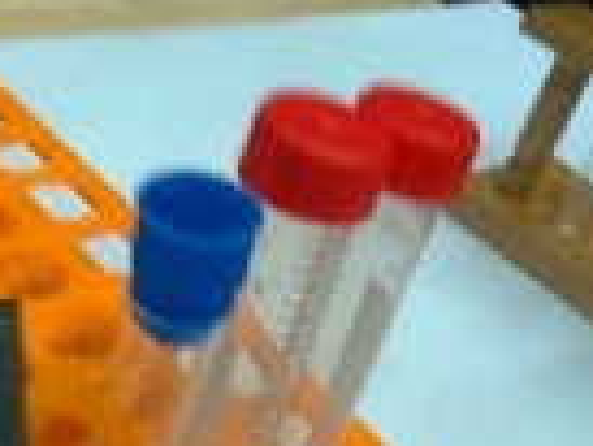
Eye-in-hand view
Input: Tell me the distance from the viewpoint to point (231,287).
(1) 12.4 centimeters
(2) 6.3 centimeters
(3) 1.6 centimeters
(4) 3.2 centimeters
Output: (1)
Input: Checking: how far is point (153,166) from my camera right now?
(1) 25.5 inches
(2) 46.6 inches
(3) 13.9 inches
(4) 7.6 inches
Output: (3)
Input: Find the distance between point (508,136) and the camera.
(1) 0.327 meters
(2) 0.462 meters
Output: (2)
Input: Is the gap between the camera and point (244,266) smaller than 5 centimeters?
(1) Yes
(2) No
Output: (2)
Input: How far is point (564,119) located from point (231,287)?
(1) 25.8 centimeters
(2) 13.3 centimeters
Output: (1)
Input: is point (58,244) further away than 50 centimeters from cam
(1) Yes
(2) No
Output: (2)
